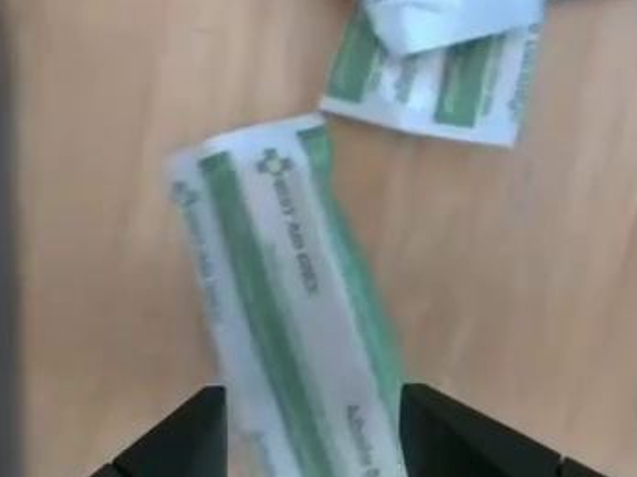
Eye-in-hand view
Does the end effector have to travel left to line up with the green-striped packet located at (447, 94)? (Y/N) N.
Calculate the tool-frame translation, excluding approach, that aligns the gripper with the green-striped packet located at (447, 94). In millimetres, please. 23 millimetres to the right and 54 millimetres up.
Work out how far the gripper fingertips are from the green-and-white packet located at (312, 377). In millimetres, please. 9 millimetres.
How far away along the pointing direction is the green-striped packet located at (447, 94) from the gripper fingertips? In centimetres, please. 1.1 centimetres.
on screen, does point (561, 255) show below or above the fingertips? Above.
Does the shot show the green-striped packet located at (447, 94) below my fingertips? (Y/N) N.
